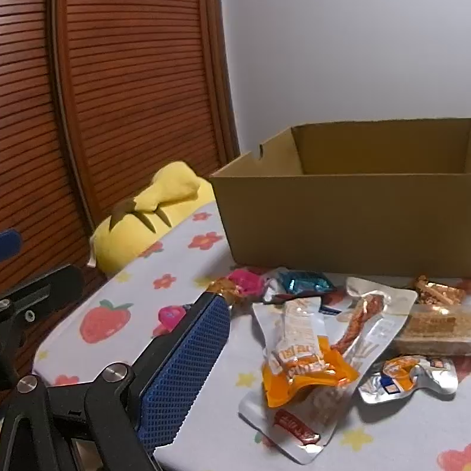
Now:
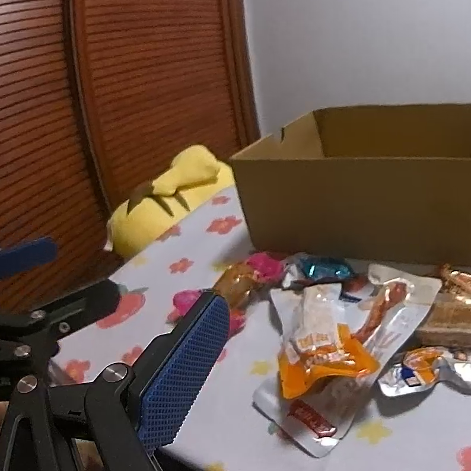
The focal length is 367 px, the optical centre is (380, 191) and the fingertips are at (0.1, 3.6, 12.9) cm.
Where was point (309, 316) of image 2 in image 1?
[290, 328]
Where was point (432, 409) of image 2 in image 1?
[411, 415]
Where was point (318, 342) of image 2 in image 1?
[300, 353]
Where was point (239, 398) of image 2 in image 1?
[225, 408]
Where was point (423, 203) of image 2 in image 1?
[397, 217]
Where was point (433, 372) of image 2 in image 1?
[411, 379]
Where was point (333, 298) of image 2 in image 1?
[313, 311]
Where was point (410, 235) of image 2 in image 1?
[386, 249]
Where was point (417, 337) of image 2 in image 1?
[394, 346]
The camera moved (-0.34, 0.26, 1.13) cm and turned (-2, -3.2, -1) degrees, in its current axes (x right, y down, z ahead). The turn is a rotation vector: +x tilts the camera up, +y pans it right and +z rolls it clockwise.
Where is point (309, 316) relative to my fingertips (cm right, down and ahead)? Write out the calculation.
In image 1: (290, 328)
Lens distortion: too large to triangulate
Depth by eye ≈ 26.9 cm
Right of the camera ≈ -5.5 cm
Down from the camera ≈ 9.7 cm
From the fingertips = (right, down, depth) − fingertips = (-5.5, 9.7, 26.9) − (0.1, 3.6, 12.9) = (-5.6, 6.1, 14.0) cm
Between the fingers? no
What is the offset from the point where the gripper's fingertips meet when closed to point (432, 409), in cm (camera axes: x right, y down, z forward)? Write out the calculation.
In image 1: (411, 415)
Lens distortion: too large to triangulate
Depth by eye ≈ 22.2 cm
Right of the camera ≈ 3.6 cm
Down from the camera ≈ 15.2 cm
From the fingertips = (right, down, depth) − fingertips = (3.6, 15.2, 22.2) − (0.1, 3.6, 12.9) = (3.5, 11.6, 9.3) cm
Between the fingers? no
